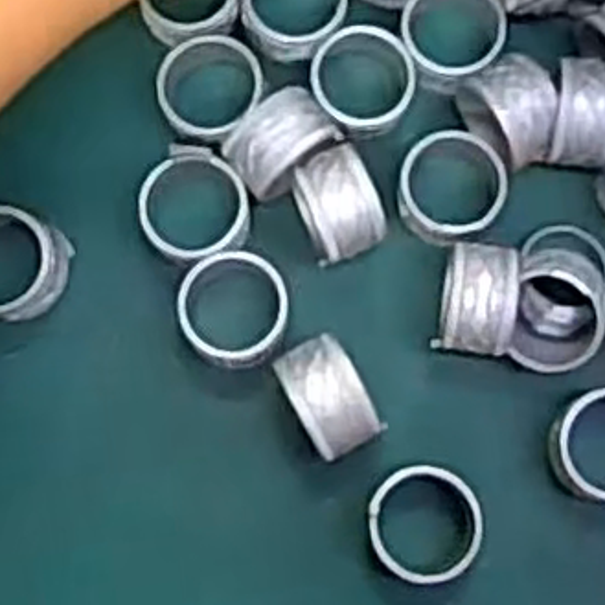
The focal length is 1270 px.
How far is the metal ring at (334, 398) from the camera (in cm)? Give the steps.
Edges: (299, 344), (356, 450)
Actual size: about 3.0 cm
Size in the image = sqrt((356 - 299)^2 + (450 - 344)^2) = 120 px
Distance = focal length * actual size / size in the image = 1270 * 3.0 / 120 = 31.8 cm
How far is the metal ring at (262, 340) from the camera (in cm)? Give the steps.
Edges: (232, 249), (232, 370)
Actual size: about 3.1 cm
Size in the image = 370 - 249 = 121 px
Distance = focal length * actual size / size in the image = 1270 * 3.1 / 121 = 32.5 cm
